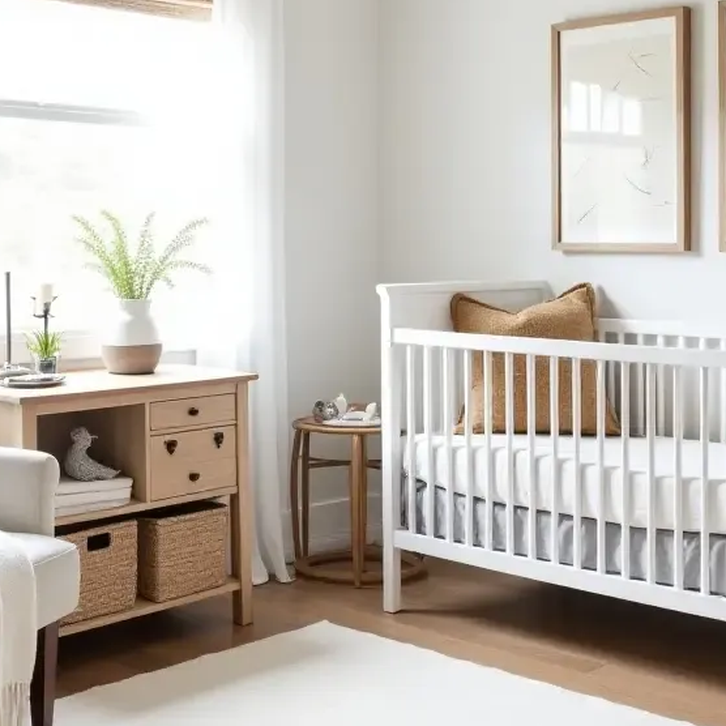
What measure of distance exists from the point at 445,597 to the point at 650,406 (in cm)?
109

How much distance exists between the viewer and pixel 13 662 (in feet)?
8.01

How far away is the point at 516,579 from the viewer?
4087 millimetres

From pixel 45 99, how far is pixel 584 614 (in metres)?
2.09

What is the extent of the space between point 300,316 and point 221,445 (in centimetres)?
89

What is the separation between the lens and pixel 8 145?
3612 mm

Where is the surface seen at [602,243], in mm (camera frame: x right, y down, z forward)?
(720, -359, 3899)

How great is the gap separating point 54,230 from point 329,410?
101 centimetres

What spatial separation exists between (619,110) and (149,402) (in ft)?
5.32

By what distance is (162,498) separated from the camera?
3.40m

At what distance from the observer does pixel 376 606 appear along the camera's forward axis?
377cm

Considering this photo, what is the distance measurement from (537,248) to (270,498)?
1.14 meters

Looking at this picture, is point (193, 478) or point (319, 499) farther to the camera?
point (319, 499)

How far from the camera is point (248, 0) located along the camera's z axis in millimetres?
3946

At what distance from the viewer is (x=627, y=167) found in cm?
382

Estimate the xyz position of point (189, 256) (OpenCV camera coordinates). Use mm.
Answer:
(-528, -325, 3984)

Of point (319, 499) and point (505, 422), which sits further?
point (319, 499)

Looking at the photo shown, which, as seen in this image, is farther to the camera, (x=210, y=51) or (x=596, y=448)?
(x=210, y=51)

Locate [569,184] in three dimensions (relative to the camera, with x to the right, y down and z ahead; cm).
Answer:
(63, -55, 397)

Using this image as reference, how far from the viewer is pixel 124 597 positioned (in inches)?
131

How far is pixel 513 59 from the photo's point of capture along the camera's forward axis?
4.12 m
